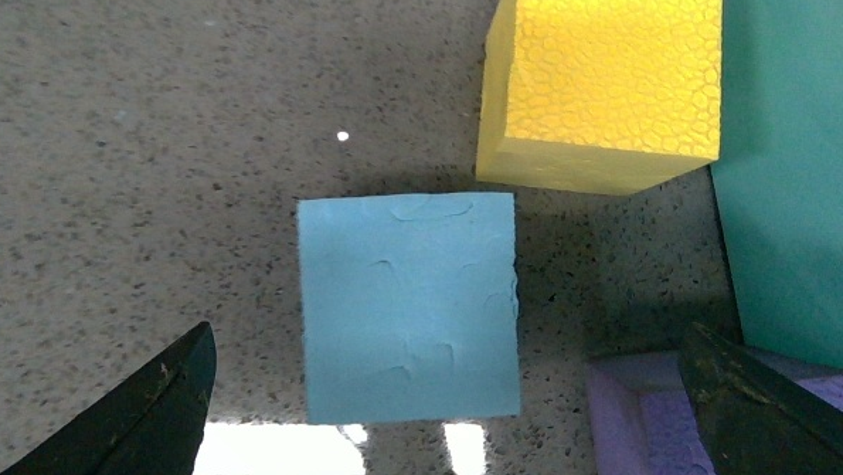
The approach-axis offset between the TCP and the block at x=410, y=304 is 43 millimetres.
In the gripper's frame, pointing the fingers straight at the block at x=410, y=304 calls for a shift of 3 millimetres to the left and 28 millimetres down.
